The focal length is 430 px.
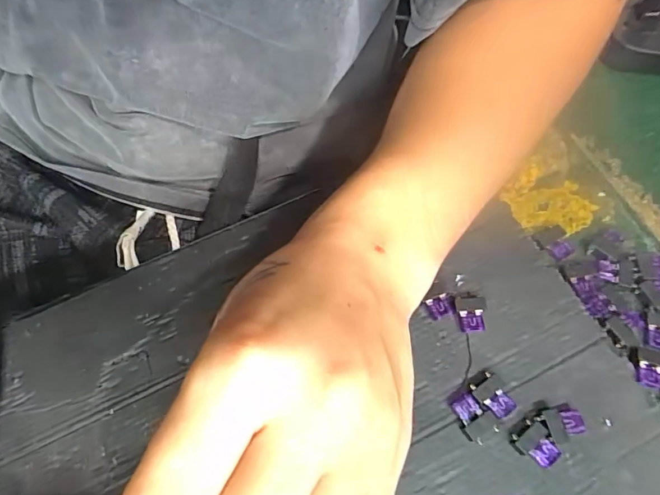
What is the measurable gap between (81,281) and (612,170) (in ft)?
1.222

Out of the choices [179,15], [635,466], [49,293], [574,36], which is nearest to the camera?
[635,466]

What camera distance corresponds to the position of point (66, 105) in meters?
0.311

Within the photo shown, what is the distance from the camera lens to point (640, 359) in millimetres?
222

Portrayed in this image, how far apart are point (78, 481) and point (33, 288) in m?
0.170

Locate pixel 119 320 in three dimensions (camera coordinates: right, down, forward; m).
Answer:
(-0.114, 0.040, 0.220)

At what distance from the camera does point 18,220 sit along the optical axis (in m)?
0.302

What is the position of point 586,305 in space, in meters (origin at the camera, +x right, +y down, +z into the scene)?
(0.135, 0.033, 0.236)

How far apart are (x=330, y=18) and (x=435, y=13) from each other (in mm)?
52

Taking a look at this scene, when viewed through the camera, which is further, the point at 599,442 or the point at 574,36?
the point at 574,36

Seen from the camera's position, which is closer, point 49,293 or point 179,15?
point 179,15

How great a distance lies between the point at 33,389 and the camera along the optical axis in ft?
0.662

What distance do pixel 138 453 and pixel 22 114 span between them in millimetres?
294

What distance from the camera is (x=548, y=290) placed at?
238 mm

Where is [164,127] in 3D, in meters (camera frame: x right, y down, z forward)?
(-0.115, -0.080, 0.301)

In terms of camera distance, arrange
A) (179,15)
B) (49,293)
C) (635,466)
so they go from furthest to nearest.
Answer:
1. (49,293)
2. (179,15)
3. (635,466)

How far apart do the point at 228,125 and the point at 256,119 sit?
0.019m

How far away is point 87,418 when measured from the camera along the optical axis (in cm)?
19.8

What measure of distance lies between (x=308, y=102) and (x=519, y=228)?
0.505 ft

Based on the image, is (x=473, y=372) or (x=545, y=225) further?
(x=545, y=225)

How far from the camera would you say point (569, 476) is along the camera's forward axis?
197 millimetres

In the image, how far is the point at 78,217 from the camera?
11.94 inches

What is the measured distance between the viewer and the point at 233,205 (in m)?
0.324
